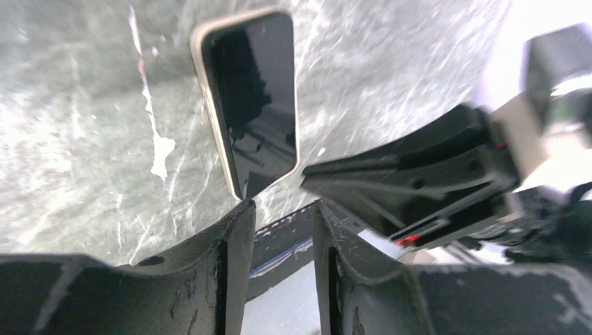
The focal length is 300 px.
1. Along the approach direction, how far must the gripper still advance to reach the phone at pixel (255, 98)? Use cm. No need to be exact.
10 centimetres.
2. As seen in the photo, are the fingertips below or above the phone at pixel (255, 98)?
Below.
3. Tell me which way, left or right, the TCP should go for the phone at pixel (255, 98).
Left.
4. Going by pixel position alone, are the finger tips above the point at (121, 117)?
No.
